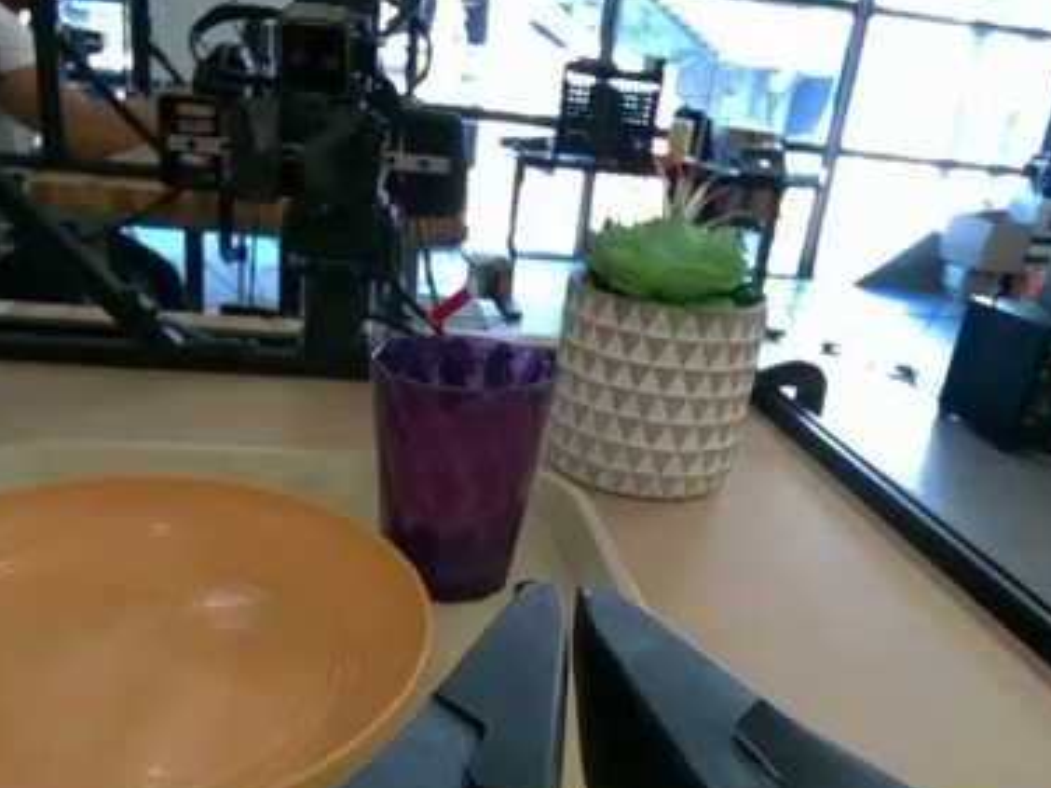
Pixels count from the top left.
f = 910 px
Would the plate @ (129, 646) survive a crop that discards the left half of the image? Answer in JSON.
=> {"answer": "no"}
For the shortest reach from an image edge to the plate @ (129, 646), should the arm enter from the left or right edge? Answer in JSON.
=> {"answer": "left"}
